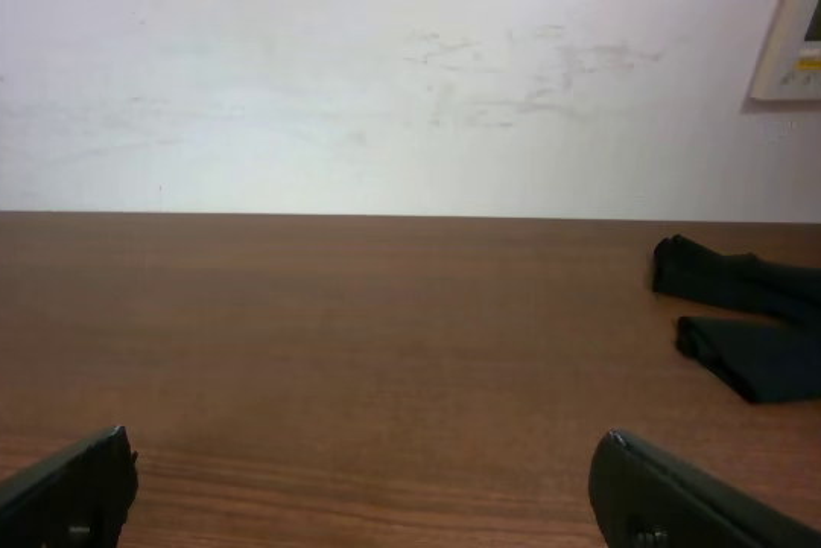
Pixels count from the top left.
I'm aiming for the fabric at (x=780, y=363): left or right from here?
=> Right
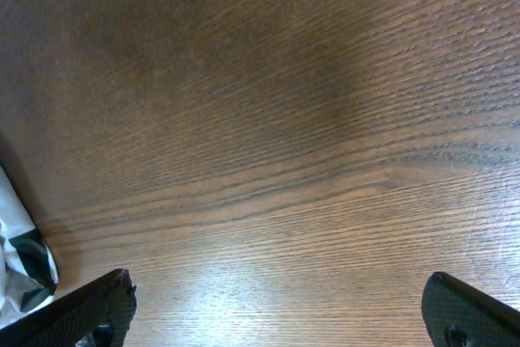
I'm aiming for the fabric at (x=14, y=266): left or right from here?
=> Left
